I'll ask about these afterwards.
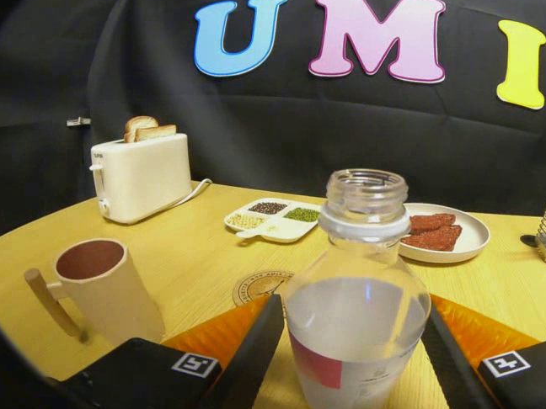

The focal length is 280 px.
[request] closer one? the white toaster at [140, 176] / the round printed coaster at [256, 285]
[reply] The round printed coaster
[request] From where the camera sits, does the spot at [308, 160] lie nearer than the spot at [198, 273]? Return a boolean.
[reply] False
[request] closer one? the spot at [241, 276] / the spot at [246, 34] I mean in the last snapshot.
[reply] The spot at [241, 276]
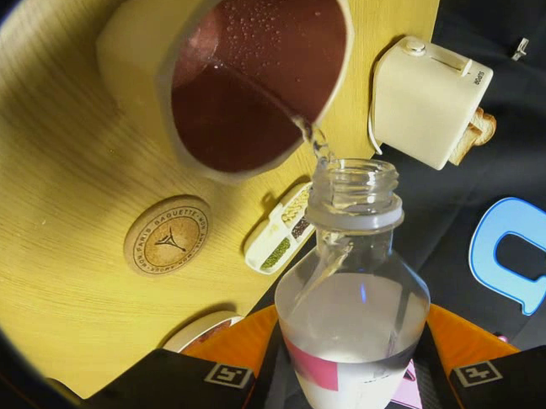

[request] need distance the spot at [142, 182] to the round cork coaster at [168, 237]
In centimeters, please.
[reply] About 6.6 cm
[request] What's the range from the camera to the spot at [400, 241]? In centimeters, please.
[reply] About 57.3 cm
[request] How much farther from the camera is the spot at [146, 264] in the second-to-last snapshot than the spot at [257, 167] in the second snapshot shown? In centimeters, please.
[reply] 25.4 cm
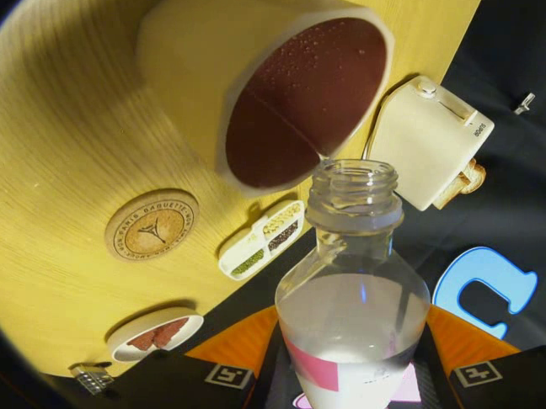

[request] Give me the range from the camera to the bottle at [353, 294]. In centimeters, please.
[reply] About 9.0 cm
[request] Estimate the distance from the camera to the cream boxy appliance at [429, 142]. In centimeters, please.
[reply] About 32.3 cm
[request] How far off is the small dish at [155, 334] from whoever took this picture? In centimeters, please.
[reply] About 35.8 cm
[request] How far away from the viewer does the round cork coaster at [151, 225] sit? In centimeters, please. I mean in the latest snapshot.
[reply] About 21.7 cm
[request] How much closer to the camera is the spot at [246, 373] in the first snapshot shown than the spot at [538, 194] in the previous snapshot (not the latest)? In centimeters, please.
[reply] 38.8 cm
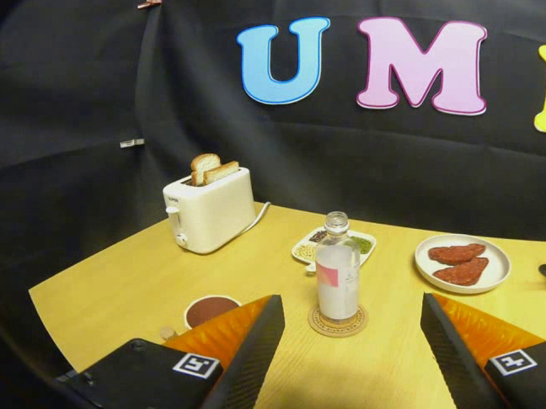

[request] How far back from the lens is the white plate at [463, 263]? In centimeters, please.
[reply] About 41.7 cm
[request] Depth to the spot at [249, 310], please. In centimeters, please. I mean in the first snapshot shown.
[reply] About 13.5 cm
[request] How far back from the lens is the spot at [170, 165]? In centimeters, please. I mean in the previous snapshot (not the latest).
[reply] About 19.3 cm
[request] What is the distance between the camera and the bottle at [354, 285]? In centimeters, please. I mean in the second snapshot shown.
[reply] About 9.1 cm
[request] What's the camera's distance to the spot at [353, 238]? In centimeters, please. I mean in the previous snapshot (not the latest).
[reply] About 9.1 cm
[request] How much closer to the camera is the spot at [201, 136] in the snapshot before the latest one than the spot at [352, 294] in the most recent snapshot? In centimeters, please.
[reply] 26.0 cm
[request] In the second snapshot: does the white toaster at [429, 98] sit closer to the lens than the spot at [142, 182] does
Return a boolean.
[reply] False
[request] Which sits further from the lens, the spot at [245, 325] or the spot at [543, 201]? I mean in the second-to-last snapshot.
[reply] The spot at [543, 201]
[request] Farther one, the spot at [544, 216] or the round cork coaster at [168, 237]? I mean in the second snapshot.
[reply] The spot at [544, 216]
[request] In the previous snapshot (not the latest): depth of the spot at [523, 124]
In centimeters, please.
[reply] About 66.1 cm
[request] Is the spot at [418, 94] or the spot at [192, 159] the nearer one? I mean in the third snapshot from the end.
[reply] The spot at [192, 159]
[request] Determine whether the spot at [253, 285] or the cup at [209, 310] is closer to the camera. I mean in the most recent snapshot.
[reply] The cup at [209, 310]
